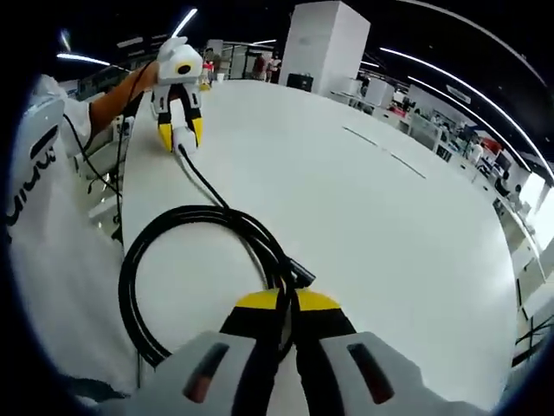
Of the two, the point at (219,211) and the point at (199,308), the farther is the point at (219,211).
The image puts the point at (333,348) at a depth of 51 mm.
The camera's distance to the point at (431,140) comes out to 1373 mm.
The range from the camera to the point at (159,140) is 291 mm.
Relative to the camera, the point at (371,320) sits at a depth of 120 mm.
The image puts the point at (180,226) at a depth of 158 mm.
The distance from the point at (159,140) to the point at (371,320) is 445 mm.
